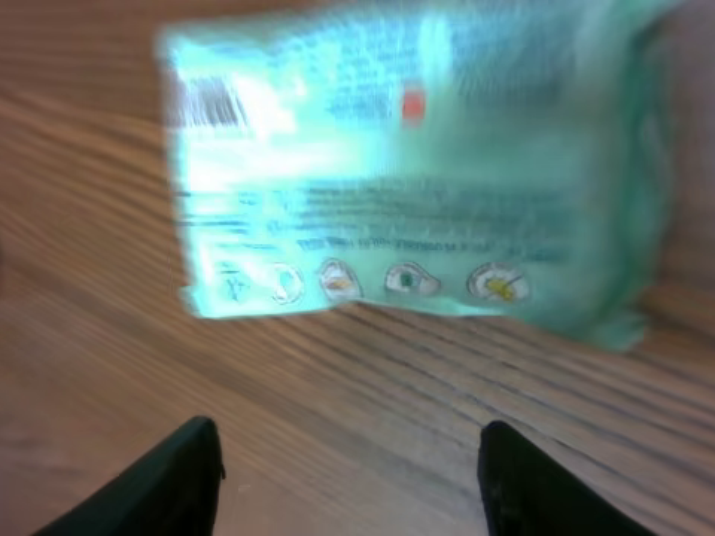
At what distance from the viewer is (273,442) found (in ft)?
0.542

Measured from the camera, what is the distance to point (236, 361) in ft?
0.541

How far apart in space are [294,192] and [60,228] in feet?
0.421

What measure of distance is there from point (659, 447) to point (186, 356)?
0.147m

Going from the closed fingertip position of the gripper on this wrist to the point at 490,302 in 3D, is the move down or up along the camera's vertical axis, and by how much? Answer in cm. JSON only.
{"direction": "up", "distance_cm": 2.6}

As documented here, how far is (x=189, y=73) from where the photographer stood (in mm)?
122

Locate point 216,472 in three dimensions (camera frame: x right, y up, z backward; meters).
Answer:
(-0.028, -0.040, -0.095)

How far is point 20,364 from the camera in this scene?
0.747 ft

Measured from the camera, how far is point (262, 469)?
0.170 metres

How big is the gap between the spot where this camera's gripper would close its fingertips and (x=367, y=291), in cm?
3.9

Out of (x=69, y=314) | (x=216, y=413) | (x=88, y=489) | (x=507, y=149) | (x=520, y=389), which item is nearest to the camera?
(x=507, y=149)

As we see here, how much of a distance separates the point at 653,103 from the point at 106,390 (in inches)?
8.39

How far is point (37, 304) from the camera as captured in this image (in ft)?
0.691

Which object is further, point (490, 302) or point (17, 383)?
point (17, 383)

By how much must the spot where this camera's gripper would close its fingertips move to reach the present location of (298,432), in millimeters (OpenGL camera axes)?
(-18, -20, -64)

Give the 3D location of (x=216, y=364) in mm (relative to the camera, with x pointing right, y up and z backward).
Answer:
(-49, -34, -169)

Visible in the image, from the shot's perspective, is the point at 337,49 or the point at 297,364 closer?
the point at 337,49

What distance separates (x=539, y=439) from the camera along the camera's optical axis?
0.124 meters

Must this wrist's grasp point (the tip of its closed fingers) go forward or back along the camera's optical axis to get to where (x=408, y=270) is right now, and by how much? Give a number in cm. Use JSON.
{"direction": "forward", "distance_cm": 2.1}

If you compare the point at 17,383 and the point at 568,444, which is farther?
the point at 17,383

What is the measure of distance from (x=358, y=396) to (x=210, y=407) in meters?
0.062

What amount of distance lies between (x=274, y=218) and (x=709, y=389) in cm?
10.7

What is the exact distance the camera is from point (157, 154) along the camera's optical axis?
0.531 ft

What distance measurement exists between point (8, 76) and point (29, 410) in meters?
0.154

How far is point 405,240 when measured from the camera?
0.373ft

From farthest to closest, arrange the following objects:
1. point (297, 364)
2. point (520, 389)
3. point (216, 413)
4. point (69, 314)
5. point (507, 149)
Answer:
1. point (69, 314)
2. point (216, 413)
3. point (297, 364)
4. point (520, 389)
5. point (507, 149)

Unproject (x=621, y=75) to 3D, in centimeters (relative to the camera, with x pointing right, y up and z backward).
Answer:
(5.3, 3.9, -9.7)
